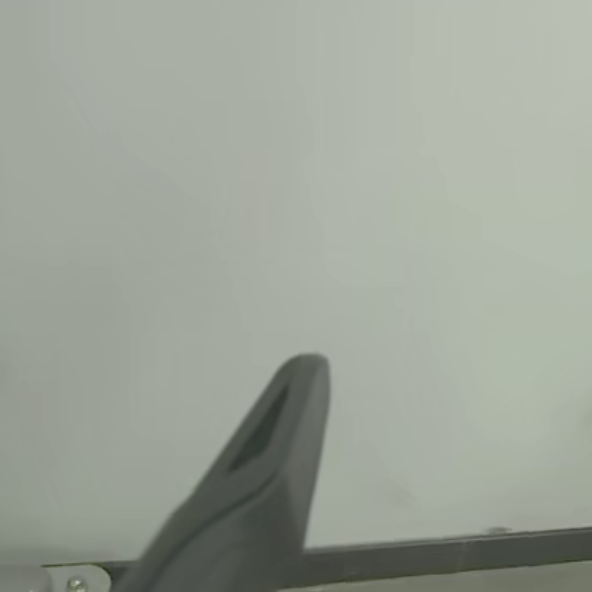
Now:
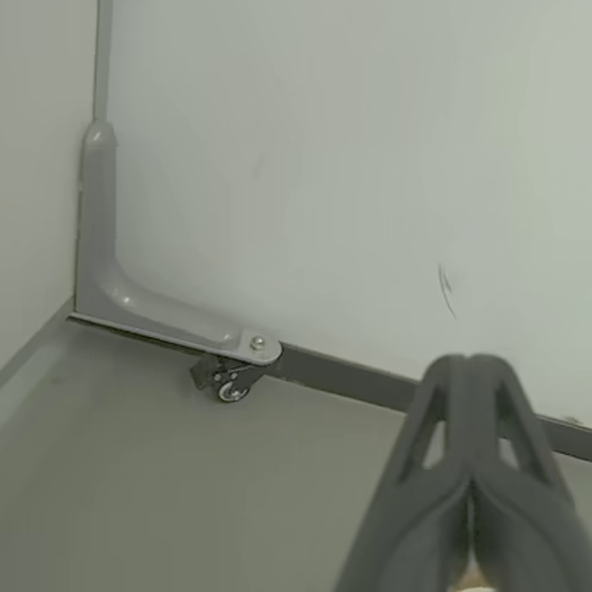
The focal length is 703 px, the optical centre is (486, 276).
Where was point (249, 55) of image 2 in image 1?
out of view
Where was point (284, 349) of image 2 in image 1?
[119, 571]
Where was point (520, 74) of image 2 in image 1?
[294, 172]
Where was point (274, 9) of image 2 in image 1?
out of view
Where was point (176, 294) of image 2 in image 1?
out of view
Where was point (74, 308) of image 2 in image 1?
out of view
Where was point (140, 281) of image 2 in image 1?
out of view
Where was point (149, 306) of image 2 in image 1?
out of view
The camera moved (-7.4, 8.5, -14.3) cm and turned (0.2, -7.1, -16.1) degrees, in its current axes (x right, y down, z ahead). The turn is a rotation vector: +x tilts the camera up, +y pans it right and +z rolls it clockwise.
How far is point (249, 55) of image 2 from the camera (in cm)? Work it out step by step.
Same point in image 1: out of view, so can't triangulate
Depth by eye ~ 59.2 cm
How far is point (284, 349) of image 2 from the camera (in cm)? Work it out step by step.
Same point in image 1: (119, 571)
Lens distortion: too large to triangulate
Depth by eye ~ 74.8 cm
